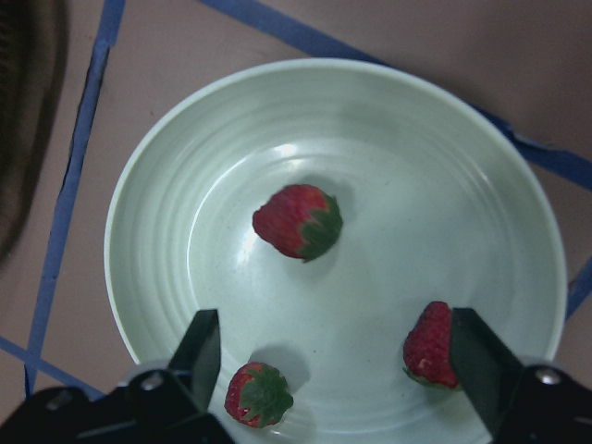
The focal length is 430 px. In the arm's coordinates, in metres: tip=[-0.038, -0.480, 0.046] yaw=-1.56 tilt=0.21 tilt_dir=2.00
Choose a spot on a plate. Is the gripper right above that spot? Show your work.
Plate: pixel (138, 204)
Where the gripper would land: (347, 278)
Error right in the image ≈ -0.094 m
Error up in the image ≈ 0.035 m
Image right, in the arm's axes = (cos(yaw), sin(yaw)) = (cos(-1.56), sin(-1.56)) = (0.011, -1.000)
Image up, in the arm's axes = (-sin(yaw), cos(yaw)) = (1.000, 0.011)
Move = error right * image right + error up * image up = -0.094 * (0.011, -1.000) + 0.035 * (1.000, 0.011) = (0.034, 0.094) m
Goal = tip + move = (-0.038, -0.480) + (0.034, 0.094) = (-0.004, -0.386) m
Distance to move = sqrt(0.034^2 + 0.094^2) = 0.100 m
Lined up (within 0.02 m)? 0.100 >= 0.02, so no
